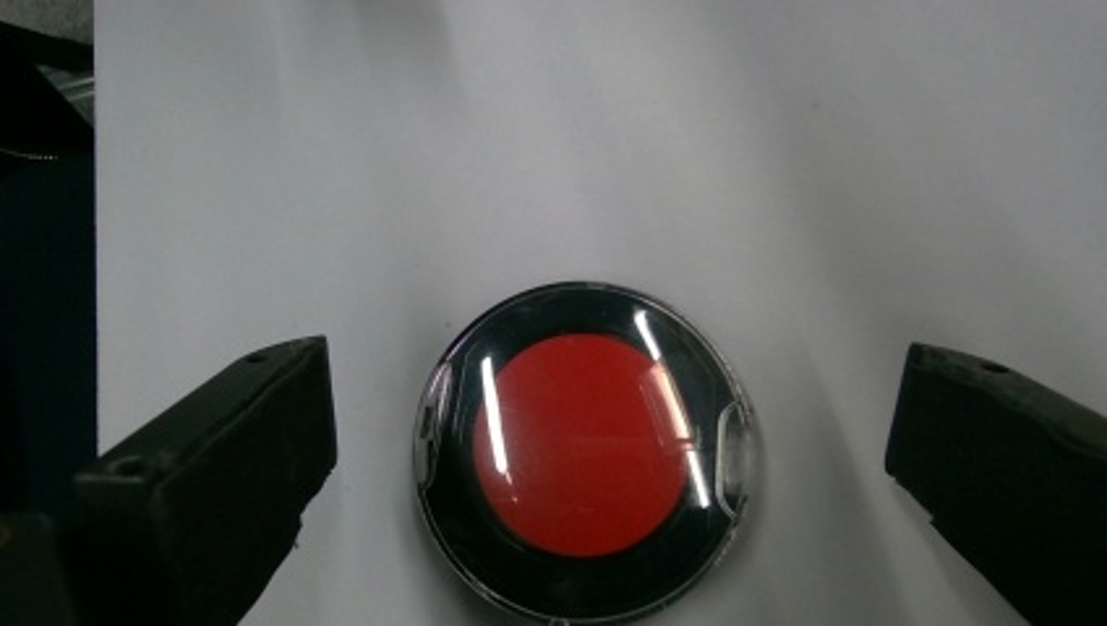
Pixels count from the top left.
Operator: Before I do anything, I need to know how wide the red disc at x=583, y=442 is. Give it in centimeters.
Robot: 3.8
